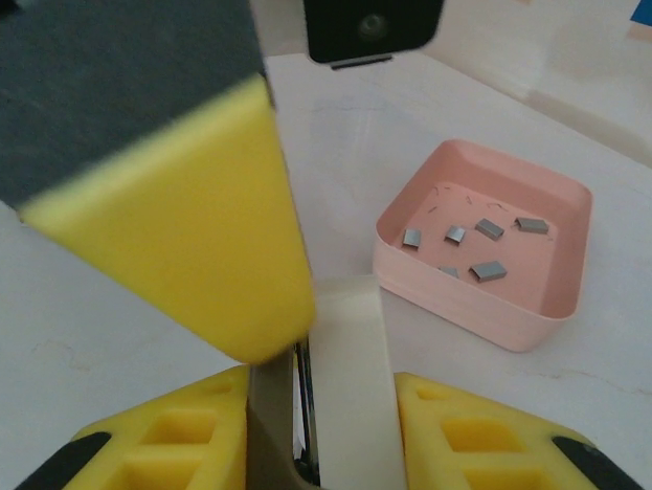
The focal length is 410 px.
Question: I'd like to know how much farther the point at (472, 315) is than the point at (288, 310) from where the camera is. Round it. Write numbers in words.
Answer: nineteen centimetres

